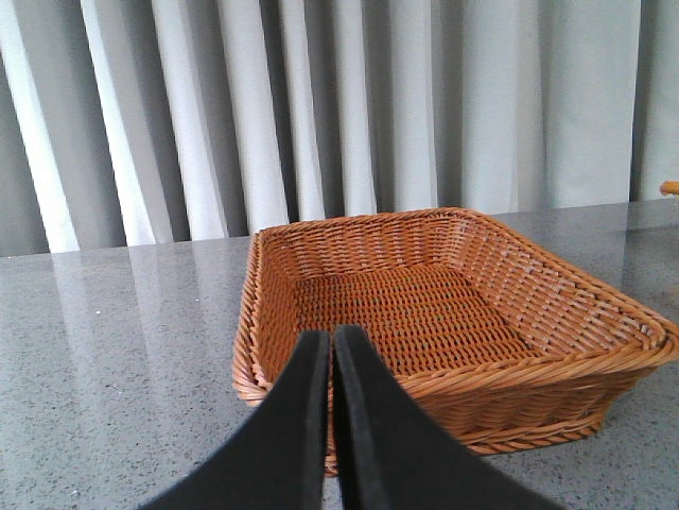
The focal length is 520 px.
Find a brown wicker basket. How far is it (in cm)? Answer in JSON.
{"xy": [509, 389], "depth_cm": 25.1}
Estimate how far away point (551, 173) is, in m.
0.786
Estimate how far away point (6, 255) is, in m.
0.779
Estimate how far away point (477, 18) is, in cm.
69.9
